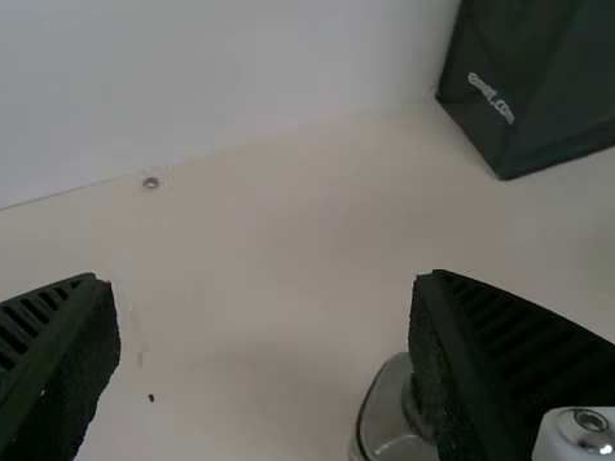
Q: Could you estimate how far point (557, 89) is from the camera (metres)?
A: Around 0.420 m
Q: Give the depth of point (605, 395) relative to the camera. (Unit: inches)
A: Around 3.1 in
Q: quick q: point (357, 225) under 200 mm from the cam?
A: No
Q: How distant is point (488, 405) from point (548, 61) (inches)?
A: Around 15.2 in
